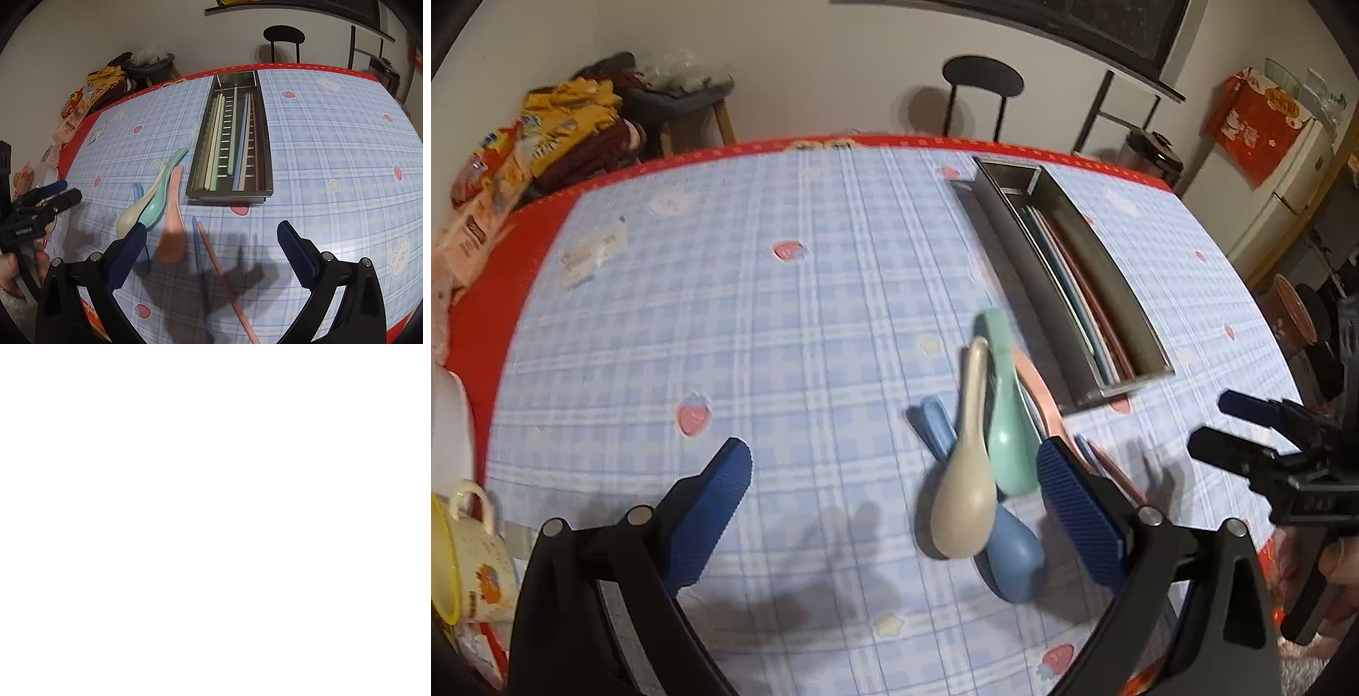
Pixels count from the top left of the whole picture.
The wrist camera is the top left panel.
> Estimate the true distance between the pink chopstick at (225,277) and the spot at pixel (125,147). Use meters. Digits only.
0.339
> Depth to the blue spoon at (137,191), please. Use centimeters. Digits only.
24.7
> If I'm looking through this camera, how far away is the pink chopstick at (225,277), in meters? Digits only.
0.163
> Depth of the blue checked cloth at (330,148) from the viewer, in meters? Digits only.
0.202
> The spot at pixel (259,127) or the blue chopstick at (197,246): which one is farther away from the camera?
spot at pixel (259,127)
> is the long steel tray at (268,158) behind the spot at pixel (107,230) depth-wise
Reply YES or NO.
NO.
